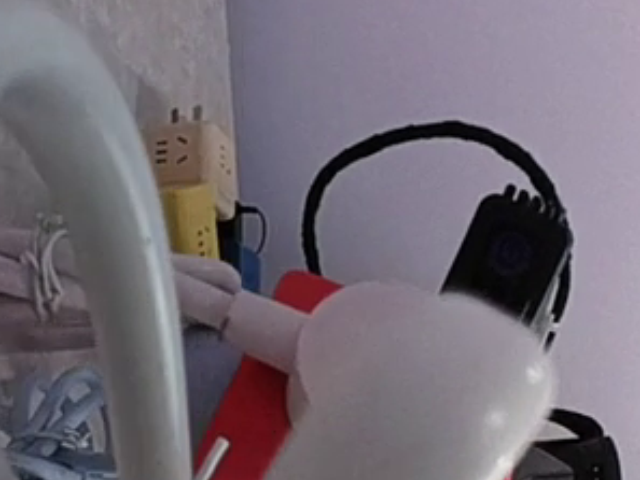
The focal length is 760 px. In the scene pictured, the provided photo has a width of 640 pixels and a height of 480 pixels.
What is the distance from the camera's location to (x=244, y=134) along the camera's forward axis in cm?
83.2

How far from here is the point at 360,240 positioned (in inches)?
31.89

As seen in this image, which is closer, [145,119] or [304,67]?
[145,119]

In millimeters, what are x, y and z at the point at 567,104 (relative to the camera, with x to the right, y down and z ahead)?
(266, -142, 778)

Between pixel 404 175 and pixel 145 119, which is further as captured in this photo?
pixel 404 175

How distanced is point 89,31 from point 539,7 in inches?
20.94

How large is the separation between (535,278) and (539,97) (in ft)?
1.898

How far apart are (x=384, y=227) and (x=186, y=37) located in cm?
30.2

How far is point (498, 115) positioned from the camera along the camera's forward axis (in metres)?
0.790

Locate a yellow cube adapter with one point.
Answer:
[186, 171]

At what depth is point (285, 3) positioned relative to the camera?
830 mm

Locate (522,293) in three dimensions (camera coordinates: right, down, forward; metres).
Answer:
(0.069, 0.018, 0.254)

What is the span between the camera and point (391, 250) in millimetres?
805

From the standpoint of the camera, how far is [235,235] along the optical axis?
571mm

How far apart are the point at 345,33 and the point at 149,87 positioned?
342 mm

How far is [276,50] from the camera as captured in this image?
830 millimetres

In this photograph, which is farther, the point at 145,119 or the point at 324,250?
the point at 324,250

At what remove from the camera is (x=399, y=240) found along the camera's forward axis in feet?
2.638
